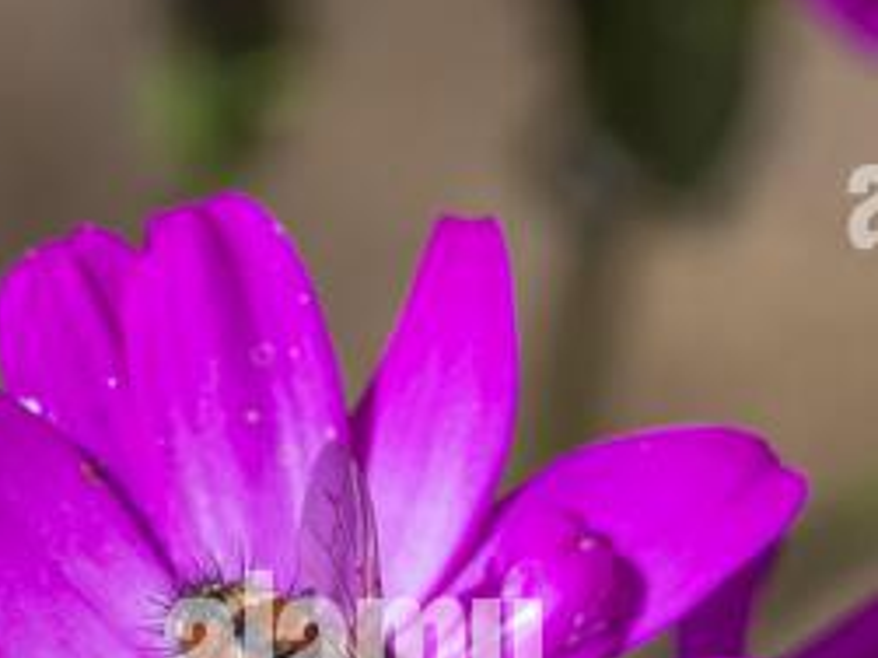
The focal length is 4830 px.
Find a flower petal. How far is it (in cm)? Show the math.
Position in the image: (442, 407)
Edge pixels: (411, 596), (477, 222)
Size in pixels = √((477 − 411)² + (596 − 222)²) = 380 px
Physical size ≈ 1.5 cm
Depth = focal length × physical size / size in pixels = 4830 × 1.5 / 380 = 19.1 cm
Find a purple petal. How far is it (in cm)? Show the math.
Position in the image: (229, 386)
Edge pixels: (218, 201), (239, 572)
Size in pixels = √((239 − 218)² + (572 − 201)²) = 372 px
Physical size ≈ 1.5 cm
Depth = focal length × physical size / size in pixels = 4830 × 1.5 / 372 = 19.5 cm
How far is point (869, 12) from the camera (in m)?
0.239
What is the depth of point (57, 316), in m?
0.189
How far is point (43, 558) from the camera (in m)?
0.191
